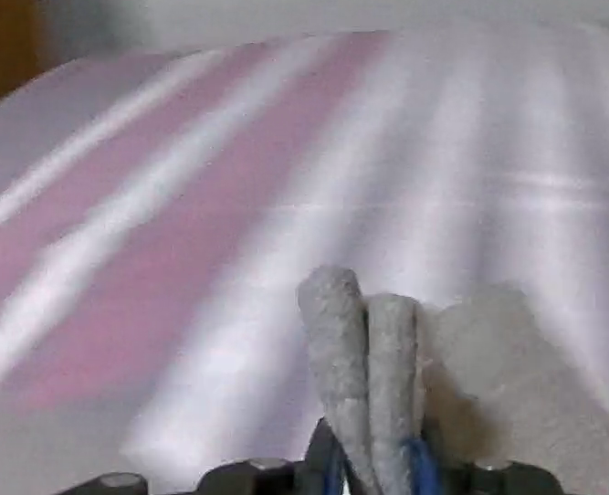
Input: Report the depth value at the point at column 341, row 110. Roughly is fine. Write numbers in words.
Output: Eighty-three centimetres.
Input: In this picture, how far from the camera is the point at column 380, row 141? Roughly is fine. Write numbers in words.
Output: Seventy-three centimetres.
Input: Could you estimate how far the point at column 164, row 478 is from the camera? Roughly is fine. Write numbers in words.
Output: Thirty-six centimetres.
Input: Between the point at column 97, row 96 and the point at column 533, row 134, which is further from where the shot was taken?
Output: The point at column 97, row 96.
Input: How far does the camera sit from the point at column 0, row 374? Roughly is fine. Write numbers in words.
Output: Forty-seven centimetres.
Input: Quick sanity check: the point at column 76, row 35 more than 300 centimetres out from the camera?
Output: No.
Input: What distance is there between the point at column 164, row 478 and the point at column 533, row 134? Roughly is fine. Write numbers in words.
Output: Fifty-two centimetres.
